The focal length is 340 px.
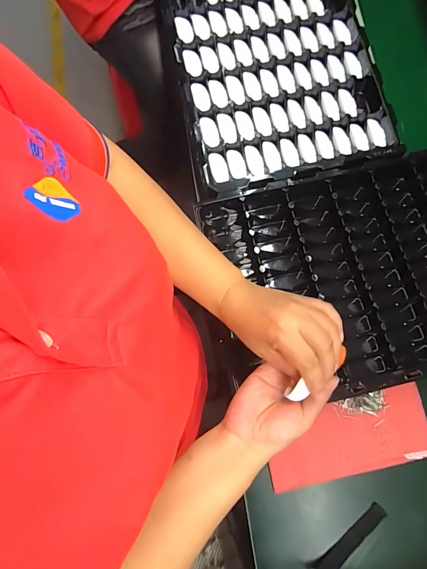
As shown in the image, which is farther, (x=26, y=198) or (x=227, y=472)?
(x=227, y=472)

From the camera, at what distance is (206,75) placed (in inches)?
25.14

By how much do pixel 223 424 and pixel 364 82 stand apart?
2.078 feet

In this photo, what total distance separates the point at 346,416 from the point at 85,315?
46.2cm

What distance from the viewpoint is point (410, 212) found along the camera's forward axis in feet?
1.780

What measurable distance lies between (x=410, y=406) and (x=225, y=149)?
1.749 feet

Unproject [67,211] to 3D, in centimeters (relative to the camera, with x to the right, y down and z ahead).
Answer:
(-8.6, -4.2, 21.5)

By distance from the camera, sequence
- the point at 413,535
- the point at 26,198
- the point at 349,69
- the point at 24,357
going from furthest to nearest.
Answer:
the point at 349,69 → the point at 413,535 → the point at 26,198 → the point at 24,357

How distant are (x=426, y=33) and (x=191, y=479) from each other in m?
1.084

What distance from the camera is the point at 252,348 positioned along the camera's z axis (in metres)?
0.345

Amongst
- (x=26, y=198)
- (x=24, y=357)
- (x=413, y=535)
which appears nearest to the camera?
(x=24, y=357)

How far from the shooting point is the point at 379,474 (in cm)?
48.1

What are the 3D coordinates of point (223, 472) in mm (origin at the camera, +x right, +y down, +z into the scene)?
(10, 176, 299)

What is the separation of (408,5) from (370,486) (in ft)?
3.640

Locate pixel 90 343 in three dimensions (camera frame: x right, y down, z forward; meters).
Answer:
(-0.071, 0.036, 0.201)

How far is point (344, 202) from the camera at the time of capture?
1.835 feet

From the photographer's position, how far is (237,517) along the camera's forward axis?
995mm

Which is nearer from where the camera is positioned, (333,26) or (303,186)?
(303,186)

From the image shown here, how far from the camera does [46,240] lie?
199 millimetres

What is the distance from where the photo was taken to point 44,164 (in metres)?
0.210

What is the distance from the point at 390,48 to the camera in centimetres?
88.7

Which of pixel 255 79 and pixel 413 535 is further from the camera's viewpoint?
pixel 255 79

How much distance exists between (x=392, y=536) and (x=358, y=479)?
0.097 m
